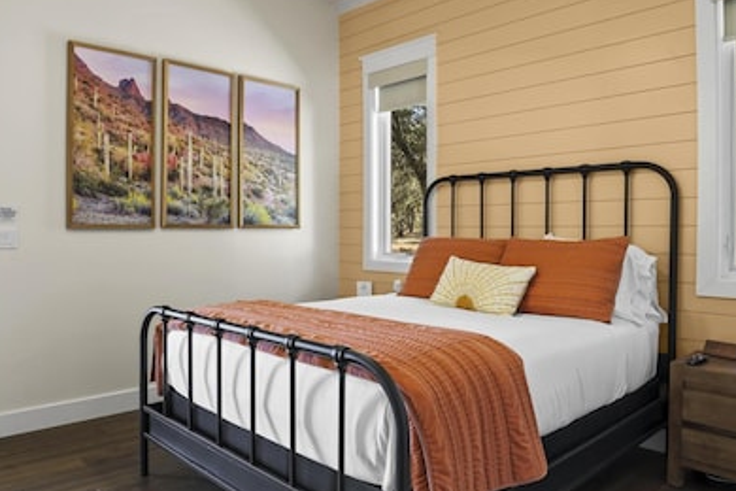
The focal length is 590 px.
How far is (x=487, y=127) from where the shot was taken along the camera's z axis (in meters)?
4.01

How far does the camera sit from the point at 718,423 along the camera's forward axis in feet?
8.78

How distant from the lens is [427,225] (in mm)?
4341

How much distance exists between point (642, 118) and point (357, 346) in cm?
228

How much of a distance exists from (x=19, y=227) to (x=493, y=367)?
9.04 feet

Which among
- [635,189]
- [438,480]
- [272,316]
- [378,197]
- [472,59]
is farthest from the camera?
[378,197]

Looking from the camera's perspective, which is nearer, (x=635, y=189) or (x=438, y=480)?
(x=438, y=480)

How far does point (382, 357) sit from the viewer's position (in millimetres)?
1814

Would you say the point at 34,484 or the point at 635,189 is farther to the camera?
the point at 635,189

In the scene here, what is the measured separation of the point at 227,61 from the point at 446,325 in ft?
8.78

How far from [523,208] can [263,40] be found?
90.8 inches

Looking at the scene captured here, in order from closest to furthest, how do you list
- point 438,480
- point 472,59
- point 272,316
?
point 438,480, point 272,316, point 472,59

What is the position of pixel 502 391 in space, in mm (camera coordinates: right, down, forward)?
(424, 467, 1928)

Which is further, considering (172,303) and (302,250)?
(302,250)

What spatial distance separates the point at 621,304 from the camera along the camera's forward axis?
3.02 metres

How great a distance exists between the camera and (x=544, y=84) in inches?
147

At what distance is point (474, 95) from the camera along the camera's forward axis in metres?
4.08

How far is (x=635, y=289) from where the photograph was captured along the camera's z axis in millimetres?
3083

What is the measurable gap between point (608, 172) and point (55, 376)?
3.44 meters

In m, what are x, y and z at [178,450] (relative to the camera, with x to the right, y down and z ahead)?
(-0.84, 0.90, 2.51)

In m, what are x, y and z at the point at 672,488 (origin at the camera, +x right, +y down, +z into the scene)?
(1.38, 1.11, 2.84)

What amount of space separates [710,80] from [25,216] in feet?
12.2

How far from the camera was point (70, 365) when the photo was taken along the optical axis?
11.3 ft
